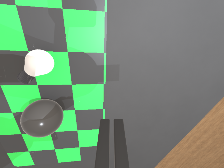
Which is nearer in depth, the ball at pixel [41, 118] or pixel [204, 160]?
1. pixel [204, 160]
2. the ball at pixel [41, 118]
2
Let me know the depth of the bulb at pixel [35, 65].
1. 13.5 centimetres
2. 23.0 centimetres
1
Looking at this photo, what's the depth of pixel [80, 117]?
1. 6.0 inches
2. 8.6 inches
2
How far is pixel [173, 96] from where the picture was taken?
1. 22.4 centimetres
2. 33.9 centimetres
1
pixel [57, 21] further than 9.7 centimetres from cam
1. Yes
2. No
1
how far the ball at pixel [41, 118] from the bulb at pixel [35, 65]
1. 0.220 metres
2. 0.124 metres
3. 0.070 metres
3
